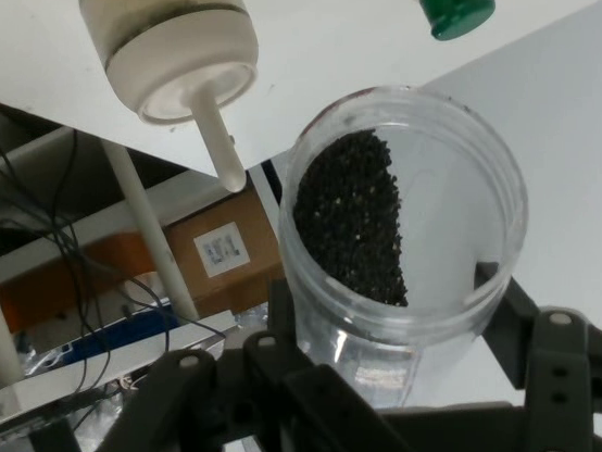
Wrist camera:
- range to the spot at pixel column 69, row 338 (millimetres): 1326
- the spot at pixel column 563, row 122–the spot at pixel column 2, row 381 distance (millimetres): 904
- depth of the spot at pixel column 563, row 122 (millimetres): 1083
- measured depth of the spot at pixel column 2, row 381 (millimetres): 757
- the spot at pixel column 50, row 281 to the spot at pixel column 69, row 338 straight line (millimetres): 120
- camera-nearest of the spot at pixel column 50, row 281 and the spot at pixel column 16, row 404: spot at pixel column 16, row 404
